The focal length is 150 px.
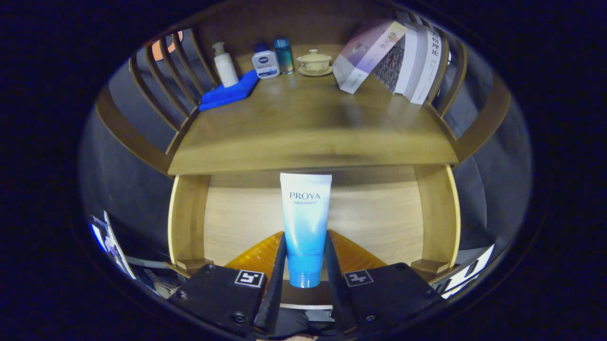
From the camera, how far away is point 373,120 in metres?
0.20

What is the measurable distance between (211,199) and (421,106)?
500 mm

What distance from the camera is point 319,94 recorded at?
245 millimetres

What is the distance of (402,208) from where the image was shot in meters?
0.24

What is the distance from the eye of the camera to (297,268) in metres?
0.11

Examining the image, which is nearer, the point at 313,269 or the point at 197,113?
the point at 313,269

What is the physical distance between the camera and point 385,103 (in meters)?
0.22

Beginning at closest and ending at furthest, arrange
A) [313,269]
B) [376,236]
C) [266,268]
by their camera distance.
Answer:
[266,268], [313,269], [376,236]

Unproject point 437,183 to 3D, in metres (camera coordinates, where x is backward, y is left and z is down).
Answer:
(-0.198, -0.235, 0.024)

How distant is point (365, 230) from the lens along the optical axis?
9.00 inches

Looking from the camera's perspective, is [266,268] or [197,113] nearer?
[266,268]

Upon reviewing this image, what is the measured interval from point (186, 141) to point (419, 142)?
0.41 meters

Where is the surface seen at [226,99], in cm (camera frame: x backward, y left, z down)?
(-26.1, 17.6, -18.4)

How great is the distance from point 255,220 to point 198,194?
5.52 inches

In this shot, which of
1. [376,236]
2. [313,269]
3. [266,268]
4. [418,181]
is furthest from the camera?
[418,181]

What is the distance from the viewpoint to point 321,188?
0.11 meters

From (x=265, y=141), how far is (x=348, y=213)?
0.611 ft

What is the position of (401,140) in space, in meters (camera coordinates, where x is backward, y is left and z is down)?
(-0.181, -0.132, -0.052)

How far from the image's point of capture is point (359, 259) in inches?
3.13

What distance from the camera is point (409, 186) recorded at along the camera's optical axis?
0.830 feet

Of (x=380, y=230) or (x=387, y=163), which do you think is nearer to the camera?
(x=387, y=163)

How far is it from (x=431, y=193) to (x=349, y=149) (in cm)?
19.9

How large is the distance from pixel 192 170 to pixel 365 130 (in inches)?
10.64
